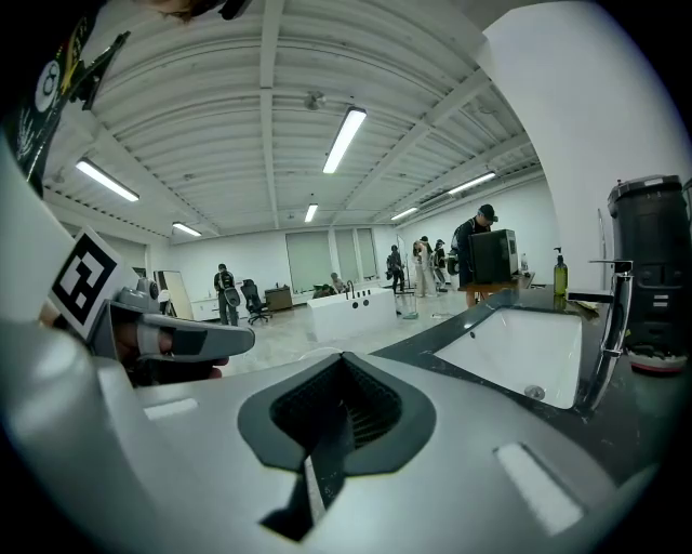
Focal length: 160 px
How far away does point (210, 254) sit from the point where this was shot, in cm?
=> 427.3
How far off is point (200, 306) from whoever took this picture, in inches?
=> 155.5
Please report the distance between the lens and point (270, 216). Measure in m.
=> 4.284
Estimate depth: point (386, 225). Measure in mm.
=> 5563
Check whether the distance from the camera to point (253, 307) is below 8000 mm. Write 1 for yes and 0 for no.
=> 1
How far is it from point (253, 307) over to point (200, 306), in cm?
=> 187.8
